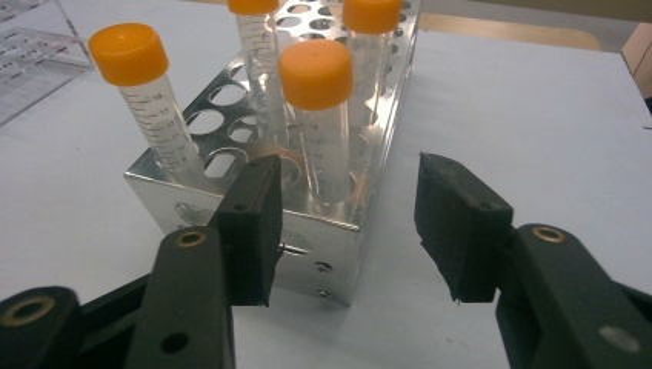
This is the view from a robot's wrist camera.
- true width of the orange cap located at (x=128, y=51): 2.0 cm.
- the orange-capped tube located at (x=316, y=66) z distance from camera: 9.1 cm.
